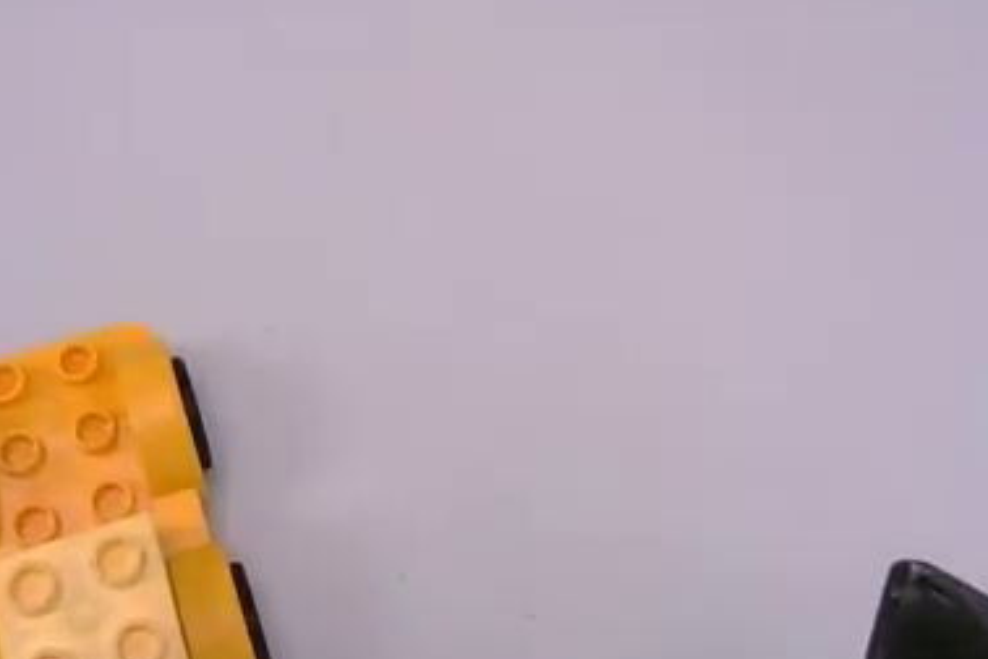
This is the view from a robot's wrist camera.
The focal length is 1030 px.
Determine the axial distance between the fingertips and the paler yellow block located at [100, 623]. [cm]
About 6.7cm.
Must the end effector translate rightward to align with the paler yellow block located at [100, 623]?
No.
